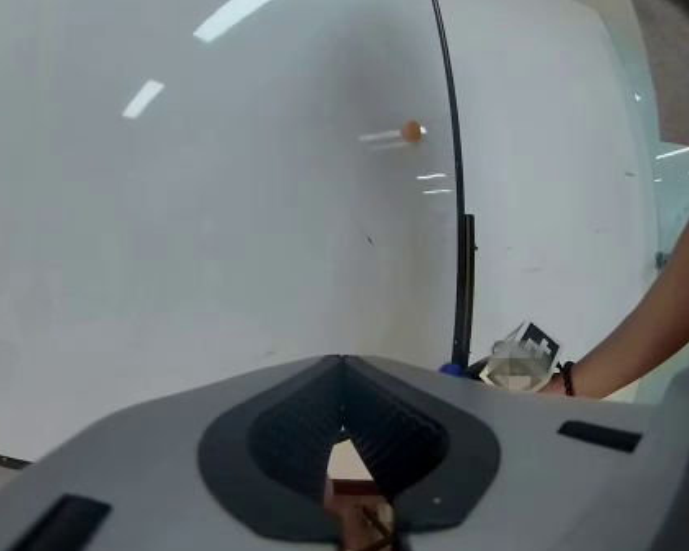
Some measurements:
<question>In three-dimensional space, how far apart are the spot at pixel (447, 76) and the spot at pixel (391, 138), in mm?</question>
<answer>~230 mm</answer>
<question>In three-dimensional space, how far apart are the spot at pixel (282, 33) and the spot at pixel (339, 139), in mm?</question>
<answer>~159 mm</answer>
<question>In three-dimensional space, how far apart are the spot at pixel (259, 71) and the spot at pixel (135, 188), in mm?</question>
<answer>~183 mm</answer>
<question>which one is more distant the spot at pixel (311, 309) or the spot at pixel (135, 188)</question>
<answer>The spot at pixel (311, 309)</answer>
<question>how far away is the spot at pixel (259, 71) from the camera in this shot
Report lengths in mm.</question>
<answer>~210 mm</answer>
